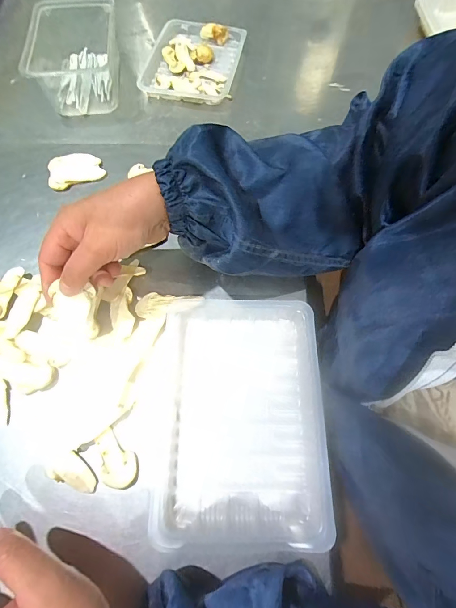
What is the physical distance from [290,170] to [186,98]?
295mm

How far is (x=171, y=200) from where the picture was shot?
25.7 cm

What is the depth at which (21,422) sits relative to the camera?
0.984ft

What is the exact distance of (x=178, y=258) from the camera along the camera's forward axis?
369 mm

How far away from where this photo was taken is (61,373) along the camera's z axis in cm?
31.7

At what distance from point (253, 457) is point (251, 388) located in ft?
0.20

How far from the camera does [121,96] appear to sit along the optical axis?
19.04 inches

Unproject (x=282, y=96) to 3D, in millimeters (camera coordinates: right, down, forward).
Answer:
(84, -322, 500)

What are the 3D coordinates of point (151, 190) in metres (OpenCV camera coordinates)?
(-0.061, -0.090, 0.256)

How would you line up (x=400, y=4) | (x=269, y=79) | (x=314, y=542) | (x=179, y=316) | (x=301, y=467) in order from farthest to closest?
(x=400, y=4), (x=269, y=79), (x=179, y=316), (x=301, y=467), (x=314, y=542)

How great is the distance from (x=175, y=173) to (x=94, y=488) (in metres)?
0.28

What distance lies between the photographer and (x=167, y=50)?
0.50m

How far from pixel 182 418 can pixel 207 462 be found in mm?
45

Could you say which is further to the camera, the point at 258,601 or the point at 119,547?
the point at 119,547

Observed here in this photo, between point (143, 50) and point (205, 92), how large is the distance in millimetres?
160

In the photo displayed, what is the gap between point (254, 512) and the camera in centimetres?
27.3

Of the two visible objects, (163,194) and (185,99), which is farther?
(185,99)

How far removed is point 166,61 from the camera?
500mm

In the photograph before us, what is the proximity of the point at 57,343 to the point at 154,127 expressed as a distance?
1.084 ft

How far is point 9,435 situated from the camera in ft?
0.97

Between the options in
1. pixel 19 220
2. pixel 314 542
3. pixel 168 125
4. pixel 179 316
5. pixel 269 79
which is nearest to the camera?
pixel 314 542

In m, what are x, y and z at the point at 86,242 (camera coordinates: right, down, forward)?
(-0.113, -0.050, 0.258)

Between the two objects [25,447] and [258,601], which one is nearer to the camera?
[258,601]
